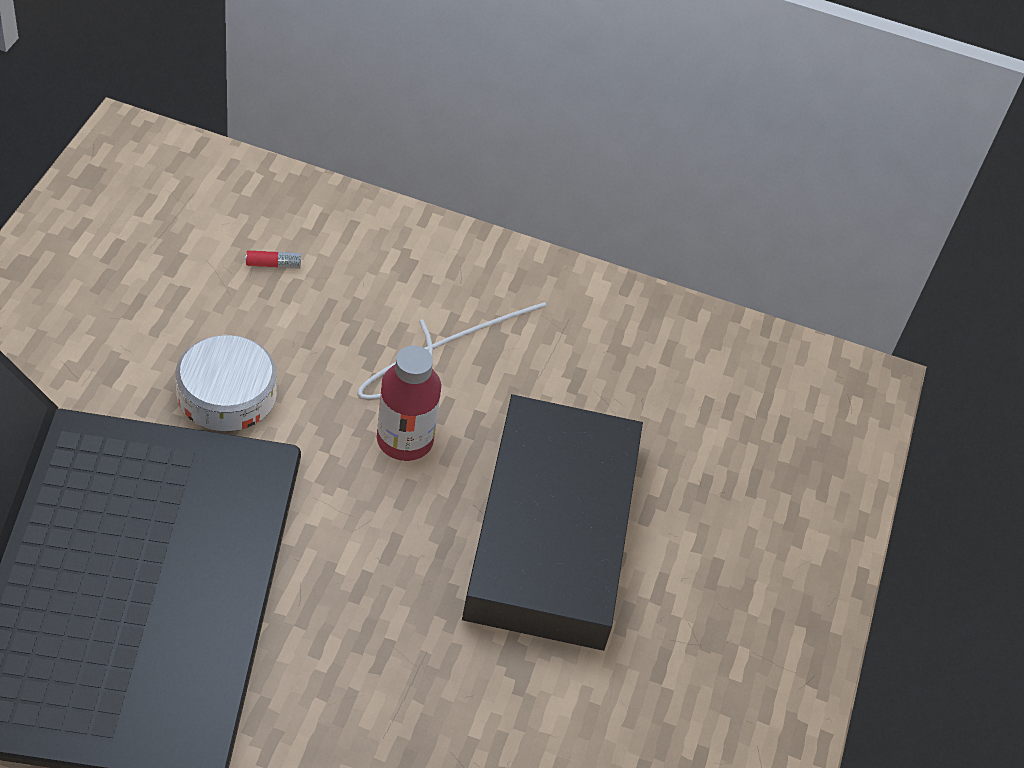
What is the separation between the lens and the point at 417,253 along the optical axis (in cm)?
152.1

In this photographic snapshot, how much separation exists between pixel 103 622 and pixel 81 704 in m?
0.070

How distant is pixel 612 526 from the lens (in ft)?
4.277

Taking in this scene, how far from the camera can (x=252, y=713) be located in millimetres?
1201

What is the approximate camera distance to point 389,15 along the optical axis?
1803 mm

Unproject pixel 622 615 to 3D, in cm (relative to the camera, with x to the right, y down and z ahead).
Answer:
(8.9, 18.7, 129.5)

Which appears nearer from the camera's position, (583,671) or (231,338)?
(583,671)

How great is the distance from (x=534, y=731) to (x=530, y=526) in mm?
167

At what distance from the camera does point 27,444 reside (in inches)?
51.09

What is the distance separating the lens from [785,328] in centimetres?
151.9

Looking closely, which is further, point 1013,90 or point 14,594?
point 1013,90

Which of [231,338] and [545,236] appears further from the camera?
[545,236]

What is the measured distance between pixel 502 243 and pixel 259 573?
0.442 meters

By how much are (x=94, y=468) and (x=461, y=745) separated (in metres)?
0.379

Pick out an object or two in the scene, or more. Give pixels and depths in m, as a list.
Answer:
- laptop (130, 583): 1.243 m
- bottle (409, 405): 1.309 m

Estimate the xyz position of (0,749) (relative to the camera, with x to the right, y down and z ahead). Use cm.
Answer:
(-36.6, 26.2, 114.6)

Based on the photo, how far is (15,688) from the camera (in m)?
1.176

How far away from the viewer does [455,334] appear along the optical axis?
1.458 meters
